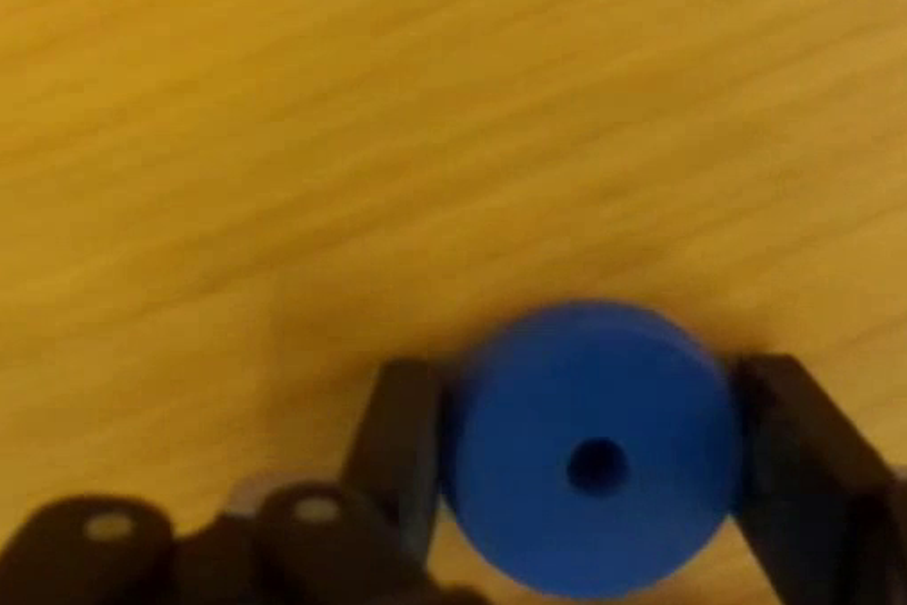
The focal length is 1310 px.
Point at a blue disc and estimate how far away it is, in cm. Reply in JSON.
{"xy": [567, 392], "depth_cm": 15.8}
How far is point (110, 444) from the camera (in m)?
0.168
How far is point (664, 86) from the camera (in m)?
0.162
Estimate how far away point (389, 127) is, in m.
0.161
